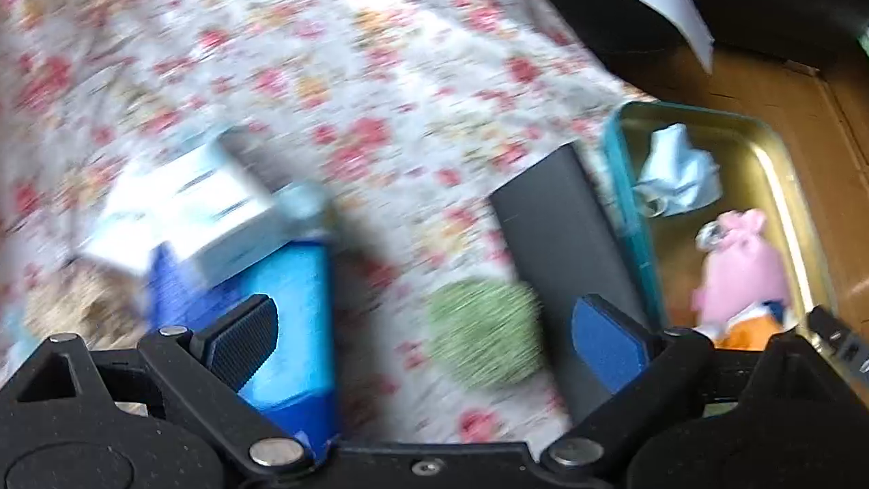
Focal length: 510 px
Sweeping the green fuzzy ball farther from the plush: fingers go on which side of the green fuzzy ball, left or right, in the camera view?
right
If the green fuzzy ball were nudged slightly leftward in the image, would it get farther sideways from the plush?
yes
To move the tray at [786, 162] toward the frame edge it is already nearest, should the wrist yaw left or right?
left
